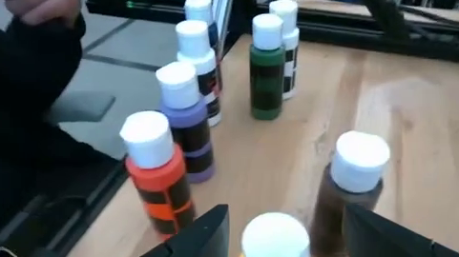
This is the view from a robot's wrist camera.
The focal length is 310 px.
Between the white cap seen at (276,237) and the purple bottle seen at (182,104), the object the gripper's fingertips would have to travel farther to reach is the purple bottle.
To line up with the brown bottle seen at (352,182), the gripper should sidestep right.
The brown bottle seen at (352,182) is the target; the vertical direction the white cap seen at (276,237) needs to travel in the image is up.
